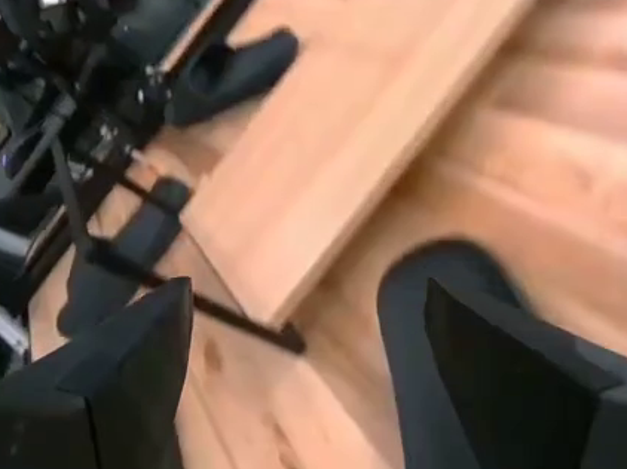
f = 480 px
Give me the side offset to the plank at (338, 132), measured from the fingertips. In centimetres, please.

4.4 cm to the right

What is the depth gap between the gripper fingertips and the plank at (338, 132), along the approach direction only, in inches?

11.3 in

